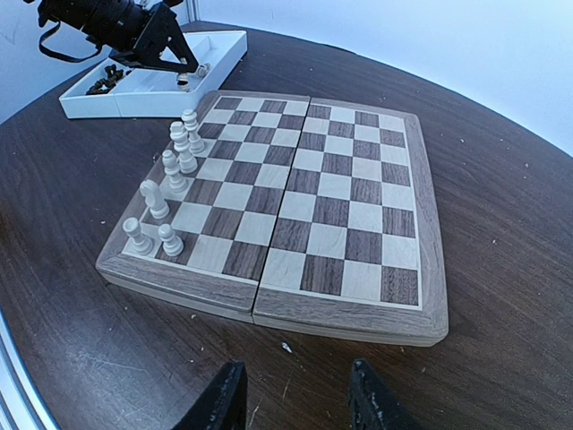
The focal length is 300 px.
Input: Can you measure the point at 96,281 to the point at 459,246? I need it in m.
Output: Approximately 0.346 meters.
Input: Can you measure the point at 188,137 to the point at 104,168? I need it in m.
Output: Approximately 0.134 meters.
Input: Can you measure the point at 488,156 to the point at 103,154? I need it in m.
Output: Approximately 0.526 meters.
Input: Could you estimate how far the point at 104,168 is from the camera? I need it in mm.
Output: Approximately 329 millimeters.
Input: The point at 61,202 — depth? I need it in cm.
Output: Approximately 29.5 centimeters.
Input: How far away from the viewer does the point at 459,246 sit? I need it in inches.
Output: Approximately 10.4 inches.
